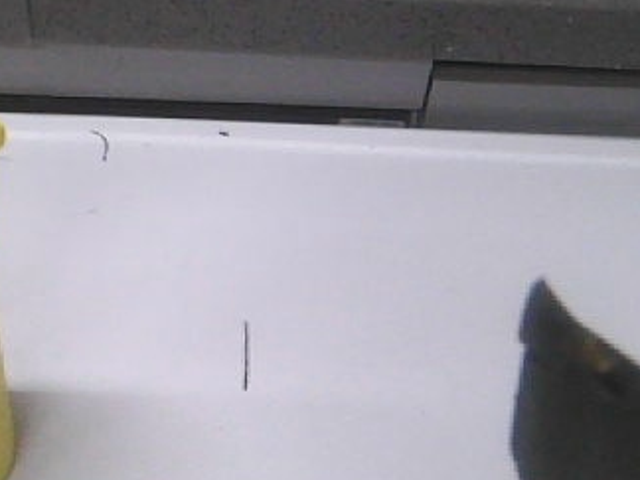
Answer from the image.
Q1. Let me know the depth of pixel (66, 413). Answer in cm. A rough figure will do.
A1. about 42 cm

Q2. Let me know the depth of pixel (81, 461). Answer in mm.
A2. about 403 mm

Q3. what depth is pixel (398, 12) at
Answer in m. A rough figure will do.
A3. about 0.50 m

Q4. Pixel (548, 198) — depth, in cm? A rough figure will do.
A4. about 54 cm

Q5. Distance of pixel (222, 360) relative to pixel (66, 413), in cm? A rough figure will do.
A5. about 7 cm

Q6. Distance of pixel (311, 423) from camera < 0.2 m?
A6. no

